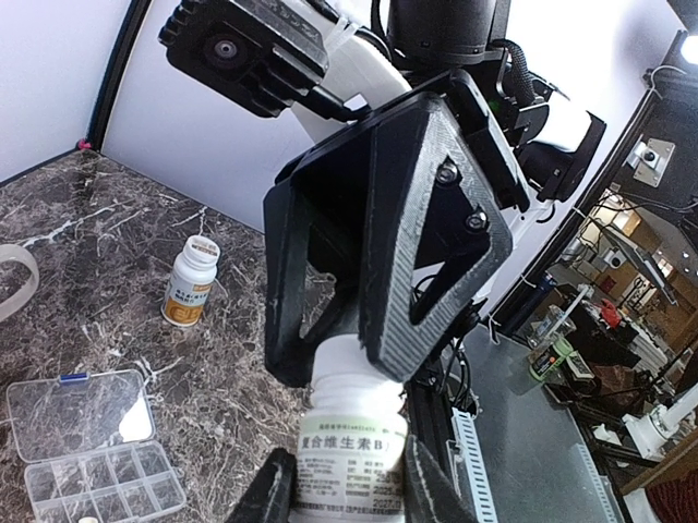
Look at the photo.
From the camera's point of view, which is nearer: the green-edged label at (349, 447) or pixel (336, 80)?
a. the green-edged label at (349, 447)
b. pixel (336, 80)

a

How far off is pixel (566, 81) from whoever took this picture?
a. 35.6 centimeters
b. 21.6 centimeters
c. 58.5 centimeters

c

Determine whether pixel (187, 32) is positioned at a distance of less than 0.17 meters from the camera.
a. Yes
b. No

a

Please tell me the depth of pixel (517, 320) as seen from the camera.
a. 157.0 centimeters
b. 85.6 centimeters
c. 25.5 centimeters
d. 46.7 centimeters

b

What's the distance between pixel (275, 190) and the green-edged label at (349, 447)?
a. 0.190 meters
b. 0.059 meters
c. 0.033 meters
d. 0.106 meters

d

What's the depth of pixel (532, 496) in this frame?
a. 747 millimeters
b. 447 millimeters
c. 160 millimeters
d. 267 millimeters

b

